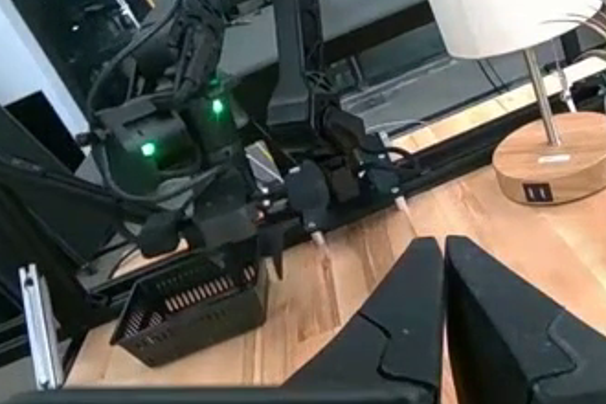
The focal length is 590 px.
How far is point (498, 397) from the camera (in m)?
0.069
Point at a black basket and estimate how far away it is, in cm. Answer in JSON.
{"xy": [219, 311], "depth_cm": 59.4}
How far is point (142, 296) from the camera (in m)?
0.672
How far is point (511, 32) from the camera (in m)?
0.516
